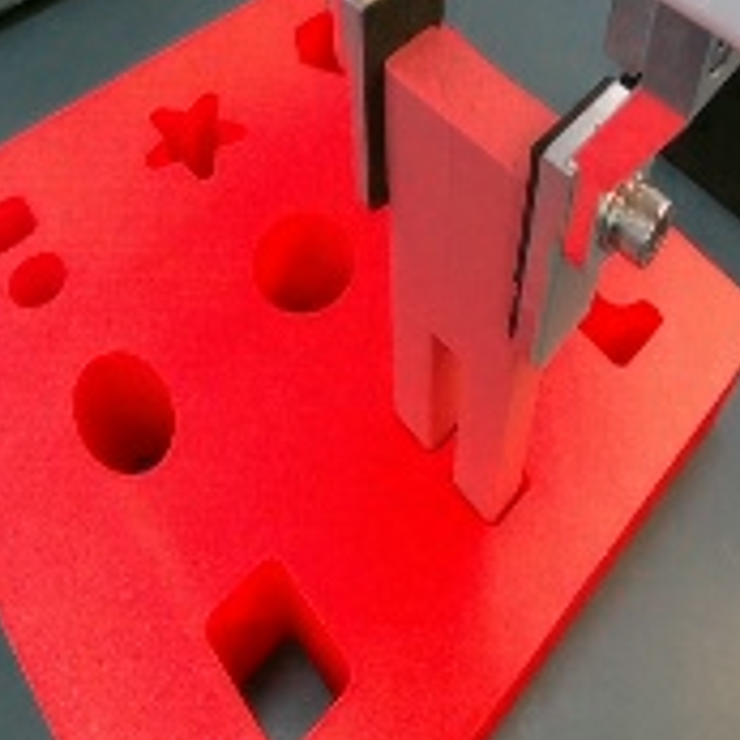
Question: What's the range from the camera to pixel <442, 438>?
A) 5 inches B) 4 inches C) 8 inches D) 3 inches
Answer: C

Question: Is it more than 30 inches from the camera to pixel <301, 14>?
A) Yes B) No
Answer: B

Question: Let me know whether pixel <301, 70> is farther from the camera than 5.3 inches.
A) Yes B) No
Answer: A

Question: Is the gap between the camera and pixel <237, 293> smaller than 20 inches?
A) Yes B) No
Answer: A

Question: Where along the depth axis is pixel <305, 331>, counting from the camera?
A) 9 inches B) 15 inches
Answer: A

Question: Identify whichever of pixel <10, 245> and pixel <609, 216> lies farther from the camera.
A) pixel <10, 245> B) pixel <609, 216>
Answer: A

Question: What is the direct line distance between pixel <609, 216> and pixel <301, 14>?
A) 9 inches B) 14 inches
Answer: A

